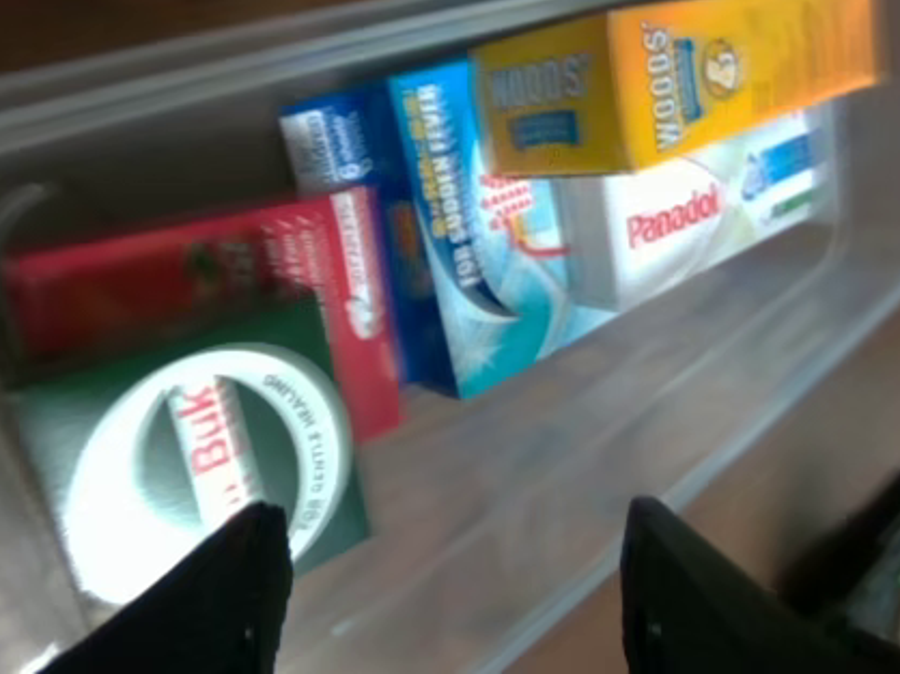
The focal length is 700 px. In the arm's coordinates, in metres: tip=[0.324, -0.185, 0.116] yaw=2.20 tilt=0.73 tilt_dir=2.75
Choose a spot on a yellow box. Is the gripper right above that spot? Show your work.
Yellow box: pixel (627, 85)
Going straight down, the gripper lands at: (243, 420)
Gap right in the image ≈ 0.090 m
Gap up in the image ≈ 0.076 m
Image right, in the arm's axes = (cos(yaw), sin(yaw)) = (cos(2.20), sin(2.20)) = (-0.589, 0.808)
Image up, in the arm's axes = (-sin(yaw), cos(yaw)) = (-0.808, -0.589)
Move = gap right · image right + gap up · image up = 0.090 · (-0.589, 0.808) + 0.076 · (-0.808, -0.589) = (-0.114, 0.028) m
Goal = tip + move = (0.324, -0.185) + (-0.114, 0.028) = (0.210, -0.157) m
Distance to move = √((-0.114)² + 0.028²) = 0.117 m
Lined up (within 0.02 m)? 0.117 ≥ 0.02, so no
